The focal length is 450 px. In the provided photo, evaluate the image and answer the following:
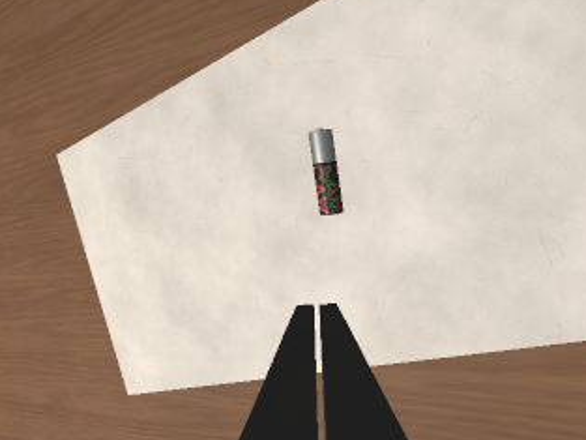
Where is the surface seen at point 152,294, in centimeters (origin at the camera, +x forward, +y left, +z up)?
(38.0, 11.0, -5.5)

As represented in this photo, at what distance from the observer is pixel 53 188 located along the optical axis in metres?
0.422

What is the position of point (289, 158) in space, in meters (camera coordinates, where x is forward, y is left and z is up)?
(0.287, 0.001, 0.042)

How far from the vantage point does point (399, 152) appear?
250 mm

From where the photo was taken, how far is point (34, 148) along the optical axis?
1.396 feet

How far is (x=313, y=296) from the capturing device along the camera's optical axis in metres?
0.301

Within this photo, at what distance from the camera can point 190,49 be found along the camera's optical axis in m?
0.310

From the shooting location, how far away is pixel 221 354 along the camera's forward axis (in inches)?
13.90

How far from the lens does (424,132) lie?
0.240m

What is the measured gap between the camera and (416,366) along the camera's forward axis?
0.275 meters
